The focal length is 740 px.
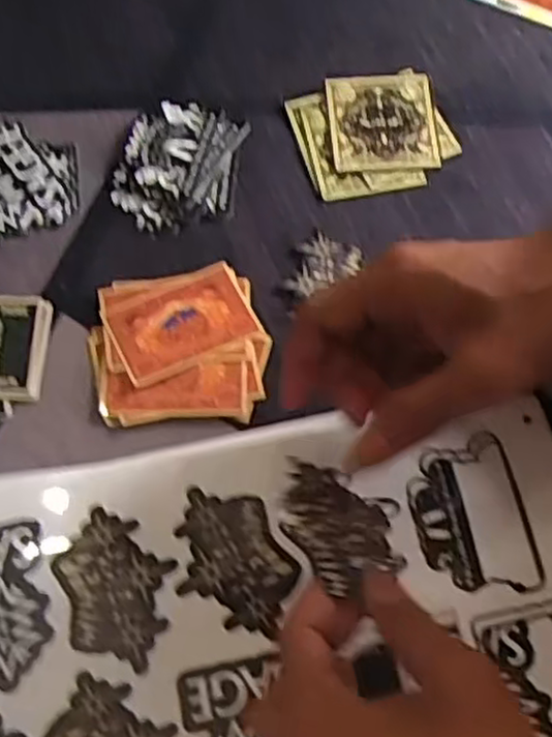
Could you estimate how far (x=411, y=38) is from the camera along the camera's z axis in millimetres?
517

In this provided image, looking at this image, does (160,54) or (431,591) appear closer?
(431,591)

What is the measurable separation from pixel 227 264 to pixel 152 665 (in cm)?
23.1

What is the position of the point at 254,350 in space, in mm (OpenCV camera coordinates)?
(-12, -10, 426)

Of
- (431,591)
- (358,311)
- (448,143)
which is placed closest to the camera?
(358,311)

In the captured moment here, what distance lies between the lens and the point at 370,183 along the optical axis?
18.75 inches

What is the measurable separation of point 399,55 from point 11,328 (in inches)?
12.15

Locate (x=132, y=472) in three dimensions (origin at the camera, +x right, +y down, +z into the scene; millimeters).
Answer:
(-72, 53, 373)

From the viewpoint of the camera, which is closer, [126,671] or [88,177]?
[126,671]

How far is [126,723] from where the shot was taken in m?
0.321

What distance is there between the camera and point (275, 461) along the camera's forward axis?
370mm

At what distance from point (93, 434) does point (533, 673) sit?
0.255 metres

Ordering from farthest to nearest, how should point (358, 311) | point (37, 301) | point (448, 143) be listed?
point (448, 143) > point (37, 301) > point (358, 311)

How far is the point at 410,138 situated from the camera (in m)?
0.486

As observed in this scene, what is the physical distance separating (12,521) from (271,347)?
0.168m

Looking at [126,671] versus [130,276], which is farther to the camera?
[130,276]

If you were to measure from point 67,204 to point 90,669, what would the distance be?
0.903ft

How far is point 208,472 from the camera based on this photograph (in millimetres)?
370

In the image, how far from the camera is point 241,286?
443 millimetres

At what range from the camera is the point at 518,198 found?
1.539 feet

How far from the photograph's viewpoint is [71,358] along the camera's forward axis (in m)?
0.426

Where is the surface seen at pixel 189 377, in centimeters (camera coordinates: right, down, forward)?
(-4.8, 0.5, 41.6)

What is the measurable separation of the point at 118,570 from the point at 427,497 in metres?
0.154
